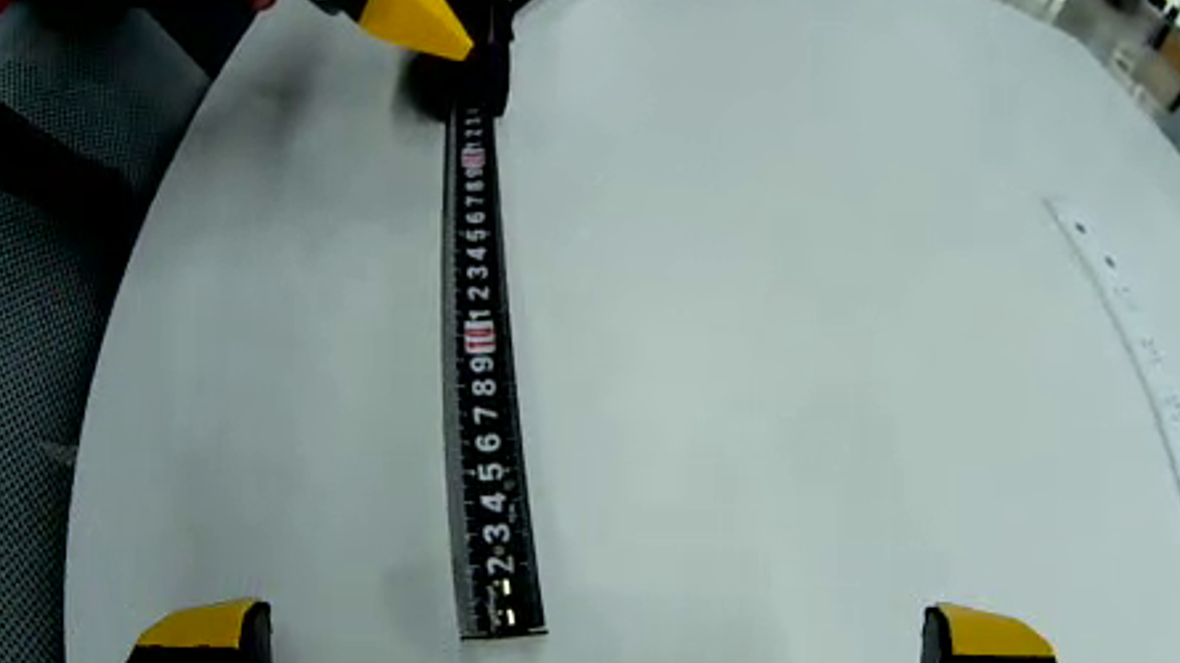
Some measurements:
In this image, the depth of the black numbered blade is roughly 0.148 m.
The span of the black numbered blade from edge to edge is 0.023 m.
